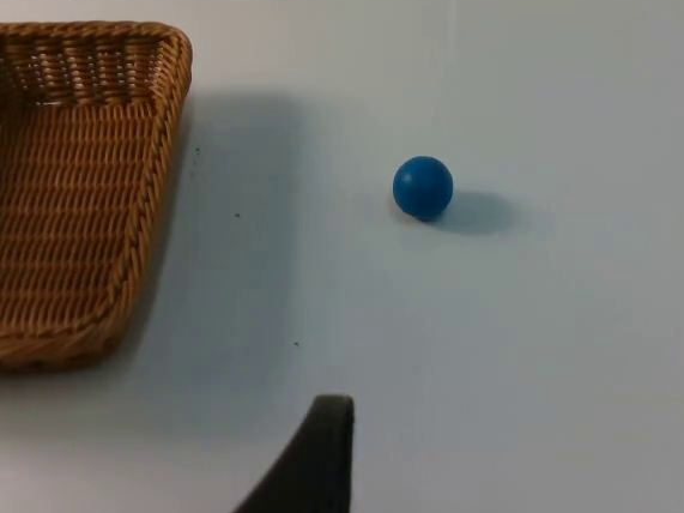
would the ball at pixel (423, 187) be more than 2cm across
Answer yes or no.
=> Yes.
